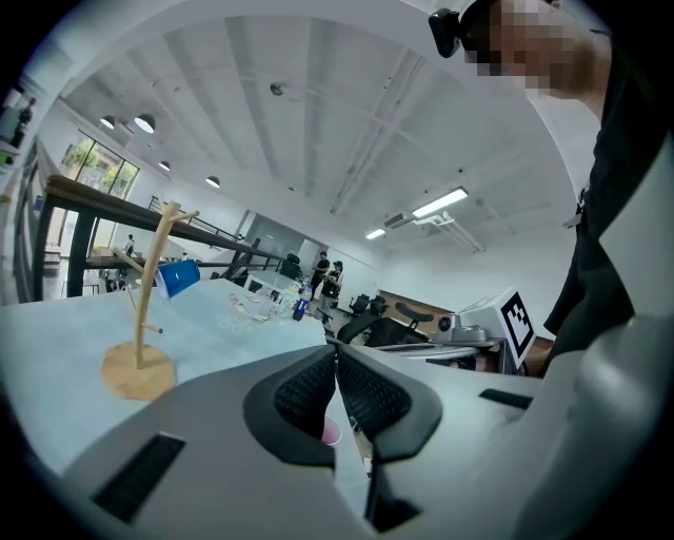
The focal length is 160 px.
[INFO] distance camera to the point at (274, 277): 7.6 feet
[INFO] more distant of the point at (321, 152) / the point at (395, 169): the point at (321, 152)
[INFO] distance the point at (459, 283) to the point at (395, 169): 9.2 feet
